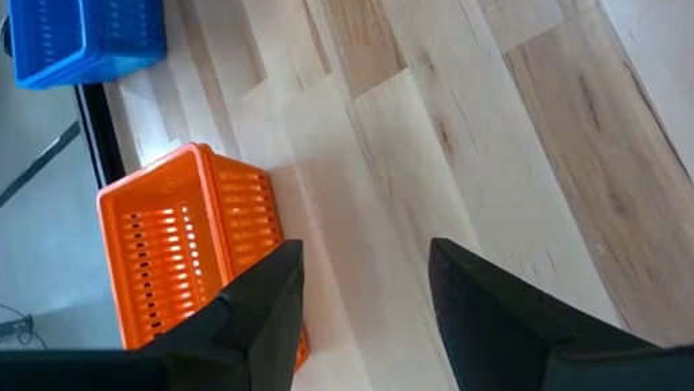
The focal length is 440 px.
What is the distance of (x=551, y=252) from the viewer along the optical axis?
0.202 meters

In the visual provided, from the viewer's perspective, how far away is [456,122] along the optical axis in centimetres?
22.2

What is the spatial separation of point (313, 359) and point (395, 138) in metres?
0.150

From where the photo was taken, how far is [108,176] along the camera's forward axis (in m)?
0.377

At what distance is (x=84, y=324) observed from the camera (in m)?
2.053

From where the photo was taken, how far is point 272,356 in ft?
0.233

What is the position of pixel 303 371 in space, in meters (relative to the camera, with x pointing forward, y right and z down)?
(0.287, -0.028, 0.115)

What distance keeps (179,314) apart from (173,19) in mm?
228

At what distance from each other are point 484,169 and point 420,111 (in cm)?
4.6

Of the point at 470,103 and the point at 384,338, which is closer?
the point at 470,103

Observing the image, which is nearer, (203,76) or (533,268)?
(533,268)

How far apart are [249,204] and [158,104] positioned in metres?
0.157

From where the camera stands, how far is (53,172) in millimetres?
2142

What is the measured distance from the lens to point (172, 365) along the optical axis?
3.6cm

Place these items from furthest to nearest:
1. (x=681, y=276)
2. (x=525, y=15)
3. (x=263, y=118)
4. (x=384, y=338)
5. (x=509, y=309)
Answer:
(x=263, y=118) → (x=384, y=338) → (x=525, y=15) → (x=681, y=276) → (x=509, y=309)

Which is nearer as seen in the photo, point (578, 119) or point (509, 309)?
point (509, 309)

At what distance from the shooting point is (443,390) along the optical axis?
23.5cm

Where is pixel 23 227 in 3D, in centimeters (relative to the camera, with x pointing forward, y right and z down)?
(237.0, -180.9, 18.2)

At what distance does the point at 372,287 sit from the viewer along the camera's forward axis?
255 mm

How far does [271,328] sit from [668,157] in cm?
18.0

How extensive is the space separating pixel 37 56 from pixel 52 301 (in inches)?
93.43

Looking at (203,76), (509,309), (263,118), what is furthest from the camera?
(203,76)

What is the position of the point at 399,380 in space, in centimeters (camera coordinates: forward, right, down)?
(24.9, 2.9, 10.4)
